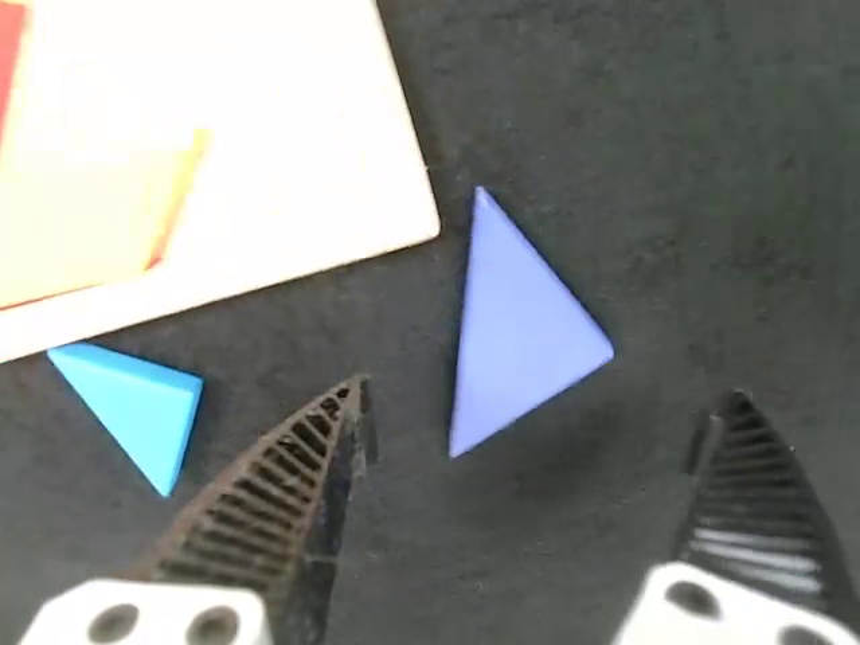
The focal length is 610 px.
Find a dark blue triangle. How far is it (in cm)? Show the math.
Position in the image: (518, 329)
Edge pixels: (461, 321), (606, 336)
Apparent span = √((606 - 461)² + (336 - 321)²) = 146 px
Actual span ≈ 3.4 cm
Distance from the camera = focal length · actual span / apparent span = 610 · 3.4 / 146 = 14.2 cm
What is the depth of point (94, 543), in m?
0.18
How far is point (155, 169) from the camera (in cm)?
12.5
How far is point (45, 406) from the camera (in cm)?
15.4
